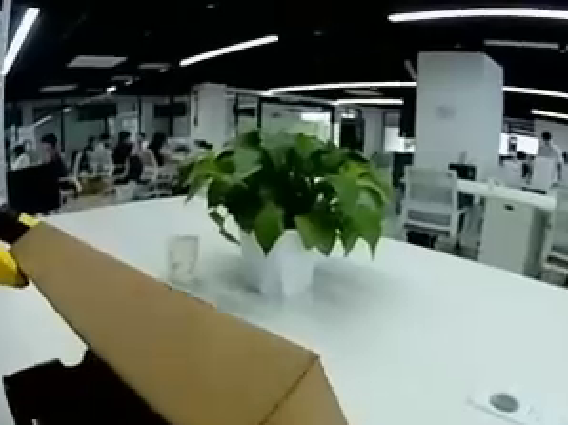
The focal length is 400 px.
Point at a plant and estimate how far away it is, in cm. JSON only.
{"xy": [279, 183], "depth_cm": 63.5}
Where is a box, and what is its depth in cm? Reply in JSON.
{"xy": [244, 393], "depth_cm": 10.3}
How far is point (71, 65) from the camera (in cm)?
490.4
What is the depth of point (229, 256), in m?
0.97
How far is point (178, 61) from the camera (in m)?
5.35
